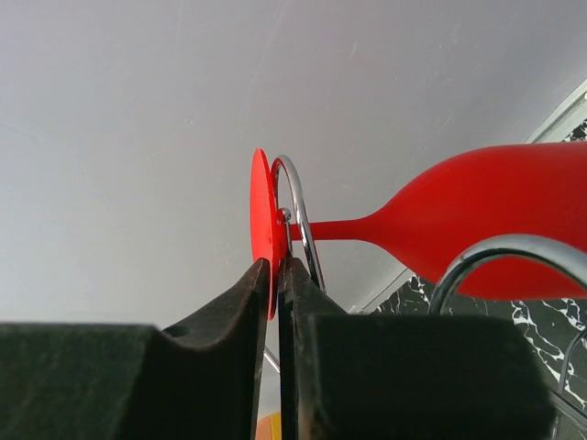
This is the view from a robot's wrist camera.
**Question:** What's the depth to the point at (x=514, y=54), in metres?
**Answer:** Close to 0.321 m.

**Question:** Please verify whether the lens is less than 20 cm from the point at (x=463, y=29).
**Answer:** No

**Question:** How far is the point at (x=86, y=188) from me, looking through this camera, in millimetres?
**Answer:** The camera is 362 mm from the point at (x=86, y=188).

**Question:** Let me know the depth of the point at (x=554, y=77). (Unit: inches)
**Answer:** It's about 13.6 in away.

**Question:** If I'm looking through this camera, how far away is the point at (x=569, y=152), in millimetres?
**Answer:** Roughly 158 mm from the viewpoint.

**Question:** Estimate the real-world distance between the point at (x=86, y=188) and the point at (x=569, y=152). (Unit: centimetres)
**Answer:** Looks like 39.0 cm.

